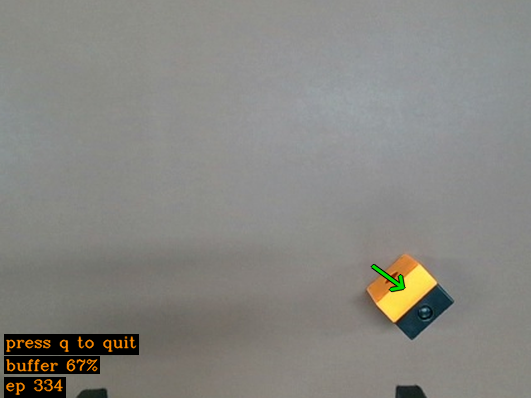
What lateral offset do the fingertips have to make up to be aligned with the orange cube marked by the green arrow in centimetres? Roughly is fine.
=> right by 15
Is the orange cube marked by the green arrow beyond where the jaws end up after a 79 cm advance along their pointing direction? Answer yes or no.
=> No.
